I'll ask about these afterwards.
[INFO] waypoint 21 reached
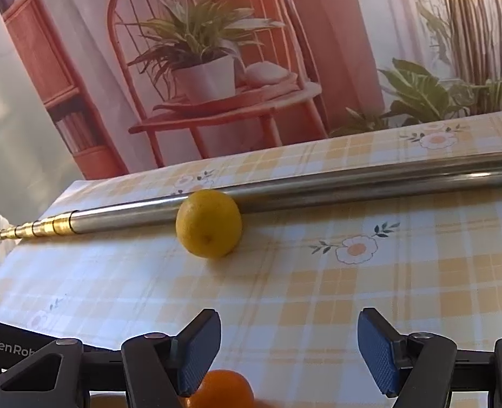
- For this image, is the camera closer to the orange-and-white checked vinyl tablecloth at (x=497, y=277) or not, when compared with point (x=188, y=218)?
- Yes.
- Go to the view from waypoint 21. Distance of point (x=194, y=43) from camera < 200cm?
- Yes.
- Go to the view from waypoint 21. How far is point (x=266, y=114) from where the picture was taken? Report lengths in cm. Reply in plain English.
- Relative to the camera, point (x=266, y=114) sits at a depth of 78.5cm.
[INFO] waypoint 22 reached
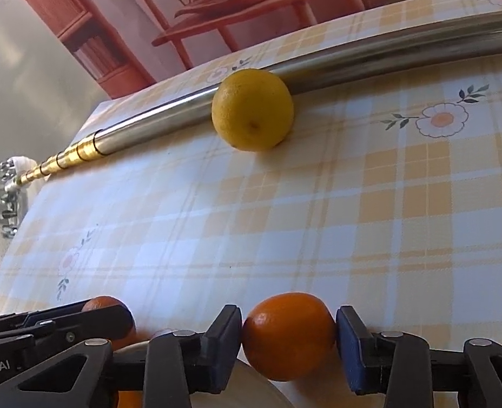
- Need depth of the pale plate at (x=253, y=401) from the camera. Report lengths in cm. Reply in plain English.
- The pale plate at (x=253, y=401) has a depth from the camera of 13.4cm.
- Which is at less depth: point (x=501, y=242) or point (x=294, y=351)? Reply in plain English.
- Between point (x=501, y=242) and point (x=294, y=351), the one closer to the camera is point (x=294, y=351).
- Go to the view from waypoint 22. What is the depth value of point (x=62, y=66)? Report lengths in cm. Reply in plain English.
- Point (x=62, y=66) is at a depth of 114.0cm.
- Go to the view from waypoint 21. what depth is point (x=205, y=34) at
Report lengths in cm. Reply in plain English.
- Relative to the camera, point (x=205, y=34) sits at a depth of 72.1cm.
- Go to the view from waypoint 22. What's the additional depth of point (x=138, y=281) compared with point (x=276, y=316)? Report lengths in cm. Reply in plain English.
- The extra depth of point (x=138, y=281) over point (x=276, y=316) is 13.5cm.
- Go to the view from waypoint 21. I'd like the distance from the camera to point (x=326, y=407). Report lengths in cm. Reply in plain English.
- In camera coordinates, point (x=326, y=407) has a depth of 19.6cm.
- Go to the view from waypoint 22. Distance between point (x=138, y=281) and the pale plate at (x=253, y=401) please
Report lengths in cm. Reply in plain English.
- Point (x=138, y=281) and the pale plate at (x=253, y=401) sit about 15.4cm from each other.
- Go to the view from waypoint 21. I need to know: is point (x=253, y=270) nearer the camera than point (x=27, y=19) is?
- Yes.
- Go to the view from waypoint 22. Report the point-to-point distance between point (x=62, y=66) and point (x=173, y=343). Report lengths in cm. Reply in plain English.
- Measured point to point, point (x=62, y=66) and point (x=173, y=343) are 128.9cm apart.
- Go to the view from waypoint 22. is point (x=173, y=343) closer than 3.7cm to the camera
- No.
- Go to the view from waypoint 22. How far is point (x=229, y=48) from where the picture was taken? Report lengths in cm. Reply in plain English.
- Point (x=229, y=48) lies at roughly 79.7cm from the camera.
